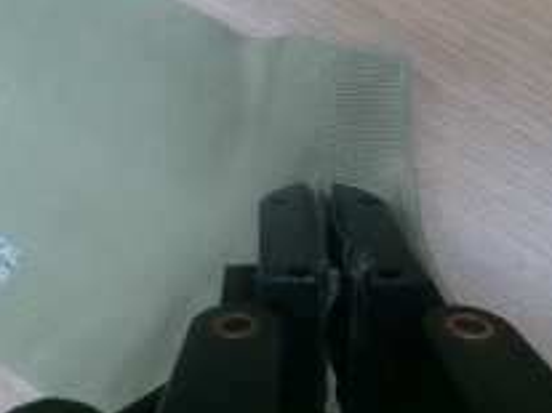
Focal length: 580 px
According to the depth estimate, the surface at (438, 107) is 4.8 inches from the camera.
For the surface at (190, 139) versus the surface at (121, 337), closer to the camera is the surface at (121, 337).
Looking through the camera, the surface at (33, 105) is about 4.7 inches away.
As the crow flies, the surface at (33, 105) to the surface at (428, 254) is 3.4 inches.
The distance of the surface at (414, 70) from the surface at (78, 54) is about 2.8 inches.
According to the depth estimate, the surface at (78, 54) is 4.8 inches from the camera.
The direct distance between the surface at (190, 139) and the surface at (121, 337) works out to 1.7 inches.
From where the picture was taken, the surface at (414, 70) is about 4.9 inches away.
